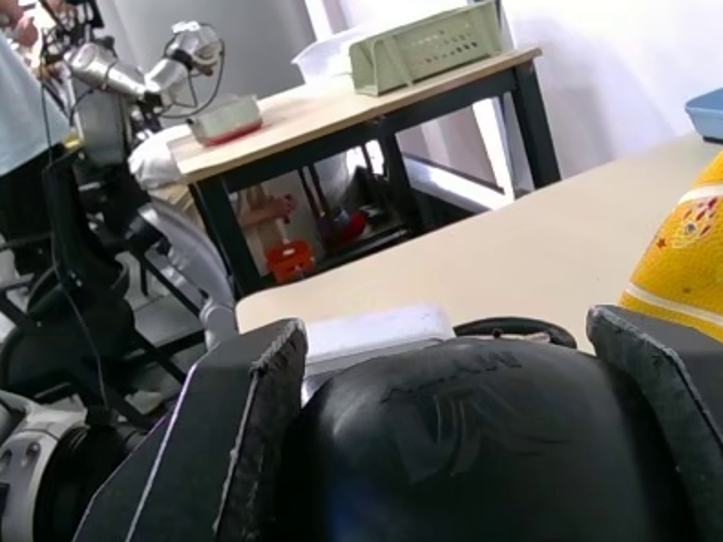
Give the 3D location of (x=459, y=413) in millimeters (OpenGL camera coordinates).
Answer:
(10, -15, -72)

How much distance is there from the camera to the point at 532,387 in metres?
0.075

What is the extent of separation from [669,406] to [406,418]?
27 millimetres

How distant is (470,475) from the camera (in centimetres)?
6.6

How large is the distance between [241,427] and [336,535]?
14 millimetres

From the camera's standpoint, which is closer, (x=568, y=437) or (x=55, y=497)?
(x=568, y=437)

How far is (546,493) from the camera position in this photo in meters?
0.064

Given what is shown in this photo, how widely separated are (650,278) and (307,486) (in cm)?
25.5

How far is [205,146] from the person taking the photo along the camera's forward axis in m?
1.610

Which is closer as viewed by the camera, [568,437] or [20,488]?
[568,437]

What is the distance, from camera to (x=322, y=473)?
0.071 meters

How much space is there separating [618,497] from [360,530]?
24 mm

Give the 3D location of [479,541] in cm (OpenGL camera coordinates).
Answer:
(1.0, -2.4, -6.2)

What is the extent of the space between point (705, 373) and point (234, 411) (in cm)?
4.7

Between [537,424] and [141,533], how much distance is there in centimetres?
3.8

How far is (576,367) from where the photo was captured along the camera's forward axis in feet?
0.258

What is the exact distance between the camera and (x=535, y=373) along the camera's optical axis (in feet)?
0.255

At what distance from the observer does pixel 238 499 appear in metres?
0.064

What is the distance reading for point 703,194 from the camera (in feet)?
0.910

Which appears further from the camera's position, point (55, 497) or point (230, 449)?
point (55, 497)

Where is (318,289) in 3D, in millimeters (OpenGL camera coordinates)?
(-45, -20, -758)
